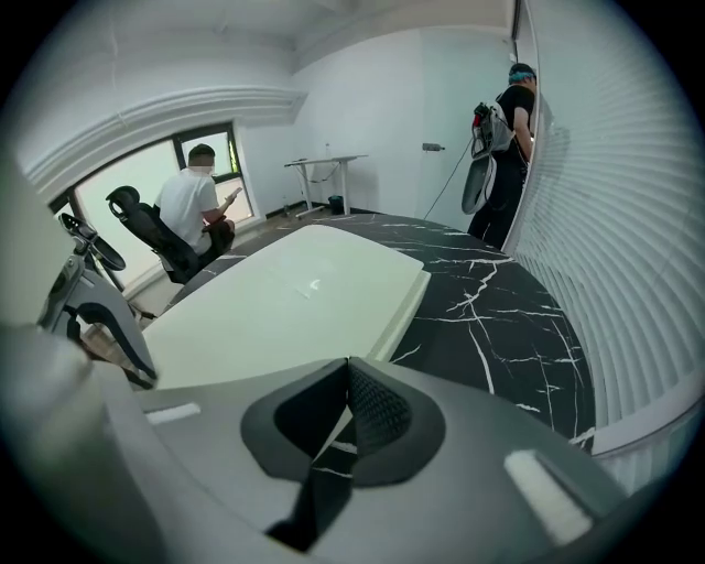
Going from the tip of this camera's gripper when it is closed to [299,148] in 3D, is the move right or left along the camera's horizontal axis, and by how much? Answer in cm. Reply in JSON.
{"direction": "left", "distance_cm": 90.4}

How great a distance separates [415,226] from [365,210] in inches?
86.55

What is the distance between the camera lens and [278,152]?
2412 millimetres

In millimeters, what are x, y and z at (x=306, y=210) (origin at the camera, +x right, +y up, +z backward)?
(-813, 1261, -2981)

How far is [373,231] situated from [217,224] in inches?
48.49

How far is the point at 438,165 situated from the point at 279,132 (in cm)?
267.5

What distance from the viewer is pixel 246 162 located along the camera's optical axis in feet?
7.070

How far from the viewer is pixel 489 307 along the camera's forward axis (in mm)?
212

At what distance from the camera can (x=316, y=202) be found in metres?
3.072

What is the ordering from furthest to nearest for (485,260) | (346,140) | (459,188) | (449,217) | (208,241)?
(346,140) → (449,217) → (459,188) → (208,241) → (485,260)

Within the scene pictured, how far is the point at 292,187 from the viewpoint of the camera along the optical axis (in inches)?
116.03

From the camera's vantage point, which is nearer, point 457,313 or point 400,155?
point 457,313

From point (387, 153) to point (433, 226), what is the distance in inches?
74.36

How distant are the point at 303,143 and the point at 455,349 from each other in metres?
3.415

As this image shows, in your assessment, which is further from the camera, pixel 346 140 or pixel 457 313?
pixel 346 140

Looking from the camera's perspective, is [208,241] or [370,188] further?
[370,188]

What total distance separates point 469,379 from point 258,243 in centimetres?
52.7

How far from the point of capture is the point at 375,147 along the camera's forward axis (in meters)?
1.773

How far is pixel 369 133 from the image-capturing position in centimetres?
170.5

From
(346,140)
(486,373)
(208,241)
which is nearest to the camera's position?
(486,373)

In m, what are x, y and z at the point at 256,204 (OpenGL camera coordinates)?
(-1.681, 1.316, -2.631)

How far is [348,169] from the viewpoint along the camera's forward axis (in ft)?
7.234

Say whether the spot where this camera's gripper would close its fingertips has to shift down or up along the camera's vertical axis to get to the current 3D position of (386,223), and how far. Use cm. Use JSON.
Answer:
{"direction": "up", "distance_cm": 21.4}

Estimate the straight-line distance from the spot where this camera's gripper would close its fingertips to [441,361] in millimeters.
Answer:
132

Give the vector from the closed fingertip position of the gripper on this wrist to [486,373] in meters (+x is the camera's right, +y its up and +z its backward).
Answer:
(0.162, -0.057, -0.036)

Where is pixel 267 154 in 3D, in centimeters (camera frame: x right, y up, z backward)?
(-141.7, 210.9, -231.0)

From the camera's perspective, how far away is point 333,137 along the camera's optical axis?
6.651 ft
